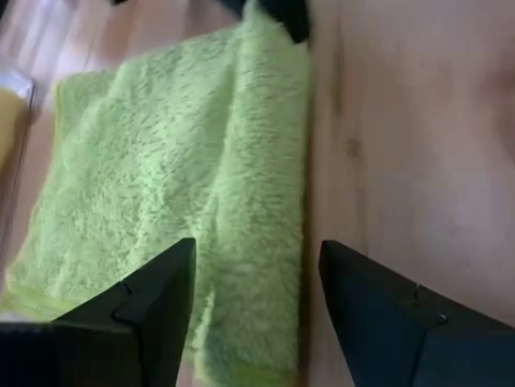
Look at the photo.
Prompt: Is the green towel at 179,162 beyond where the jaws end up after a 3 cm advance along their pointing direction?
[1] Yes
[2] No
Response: [1]

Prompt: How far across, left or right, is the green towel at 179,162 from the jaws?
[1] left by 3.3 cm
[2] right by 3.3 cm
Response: [1]

